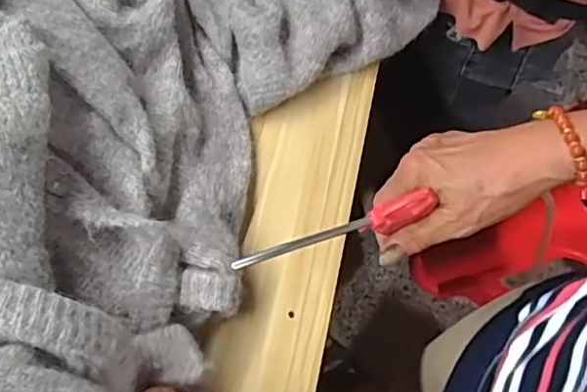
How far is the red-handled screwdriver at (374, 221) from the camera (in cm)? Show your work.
Edge pixels: (233, 270), (433, 193)
Actual size parallel to the image plane: about 14.8 cm
Size in the image = sqrt((433 - 233)^2 + (270 - 193)^2) = 214 px
Focal length: about 580 px
Distance from the camera = focal length * actual size / size in the image = 580 * 14.8 / 214 = 40.1 cm
